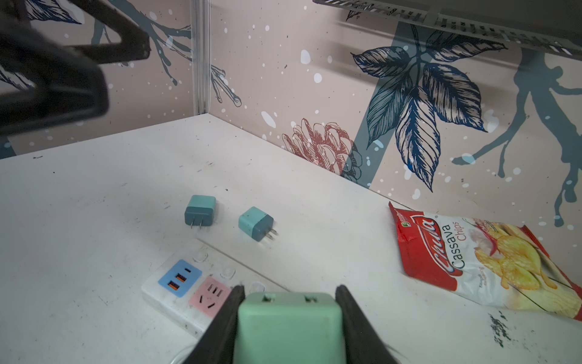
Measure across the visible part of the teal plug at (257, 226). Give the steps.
Physical size ≈ 4.3 cm
Edge pixels: (250, 236), (267, 214)
Size in the image = √((267 - 250)² + (236 - 214)²) = 28 px
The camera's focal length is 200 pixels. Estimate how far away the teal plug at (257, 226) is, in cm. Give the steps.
Depth = focal length × physical size / size in the image = 200 × 4.3 / 28 = 30.7 cm
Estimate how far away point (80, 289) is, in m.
0.232
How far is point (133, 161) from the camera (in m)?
0.427
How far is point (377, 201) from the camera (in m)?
0.510
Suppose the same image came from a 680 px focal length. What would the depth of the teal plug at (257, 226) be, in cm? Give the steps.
Depth = focal length × physical size / size in the image = 680 × 4.3 / 28 = 104.4 cm
